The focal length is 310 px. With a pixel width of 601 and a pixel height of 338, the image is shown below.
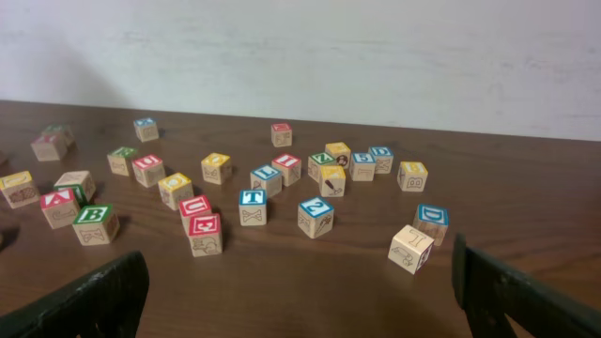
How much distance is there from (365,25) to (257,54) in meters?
0.200

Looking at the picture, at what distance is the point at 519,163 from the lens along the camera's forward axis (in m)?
0.497

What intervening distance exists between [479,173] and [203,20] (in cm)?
53.6

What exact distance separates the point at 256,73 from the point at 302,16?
0.133 metres

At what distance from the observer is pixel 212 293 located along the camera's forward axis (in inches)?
10.95

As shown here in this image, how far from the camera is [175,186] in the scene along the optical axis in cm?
36.5

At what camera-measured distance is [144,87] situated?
0.628 meters

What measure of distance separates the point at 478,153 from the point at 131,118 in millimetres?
657

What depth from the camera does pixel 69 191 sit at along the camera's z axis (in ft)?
1.142

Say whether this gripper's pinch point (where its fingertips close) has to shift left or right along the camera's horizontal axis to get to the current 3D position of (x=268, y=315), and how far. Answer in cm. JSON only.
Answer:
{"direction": "left", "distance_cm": 2.5}

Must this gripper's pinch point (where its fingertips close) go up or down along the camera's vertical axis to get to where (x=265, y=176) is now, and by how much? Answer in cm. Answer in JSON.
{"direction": "up", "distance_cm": 2.4}

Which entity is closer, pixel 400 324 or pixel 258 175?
pixel 400 324

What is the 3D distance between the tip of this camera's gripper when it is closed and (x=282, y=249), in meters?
0.238

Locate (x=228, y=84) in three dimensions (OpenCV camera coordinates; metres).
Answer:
(-0.137, -0.164, 0.603)

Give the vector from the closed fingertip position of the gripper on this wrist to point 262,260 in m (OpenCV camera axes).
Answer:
(-0.036, 0.060, 0.217)

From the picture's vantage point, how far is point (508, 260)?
321 millimetres

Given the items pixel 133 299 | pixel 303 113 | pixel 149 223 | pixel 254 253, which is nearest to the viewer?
pixel 133 299

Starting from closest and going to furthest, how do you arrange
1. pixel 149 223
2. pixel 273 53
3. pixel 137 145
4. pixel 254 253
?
pixel 254 253 → pixel 149 223 → pixel 137 145 → pixel 273 53

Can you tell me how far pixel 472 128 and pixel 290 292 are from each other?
1.661 feet

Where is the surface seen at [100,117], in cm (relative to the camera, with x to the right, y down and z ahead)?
(-39.8, -10.1, 61.2)

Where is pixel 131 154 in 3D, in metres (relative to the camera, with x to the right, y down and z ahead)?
(-0.238, -0.019, 0.436)

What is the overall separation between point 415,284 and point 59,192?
1.311ft

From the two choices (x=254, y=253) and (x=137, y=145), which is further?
(x=137, y=145)

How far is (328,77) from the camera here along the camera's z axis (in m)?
0.575

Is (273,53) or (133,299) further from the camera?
(273,53)

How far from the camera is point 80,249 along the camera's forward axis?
1.043ft

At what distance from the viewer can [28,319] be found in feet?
0.194
